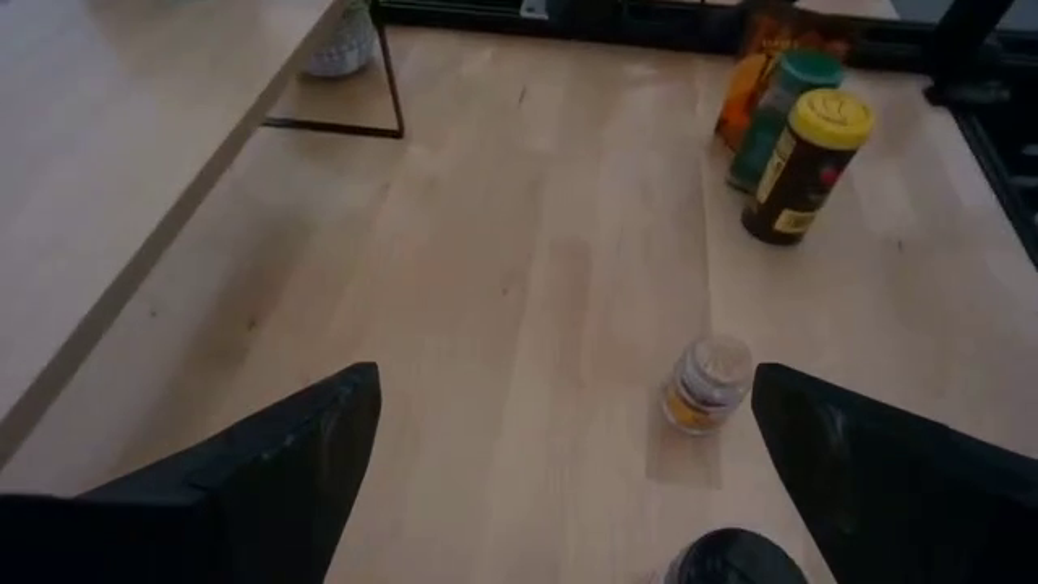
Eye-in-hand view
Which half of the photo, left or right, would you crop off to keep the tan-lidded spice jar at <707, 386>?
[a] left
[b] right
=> a
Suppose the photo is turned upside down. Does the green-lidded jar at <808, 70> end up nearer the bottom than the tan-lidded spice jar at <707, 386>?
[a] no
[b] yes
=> b
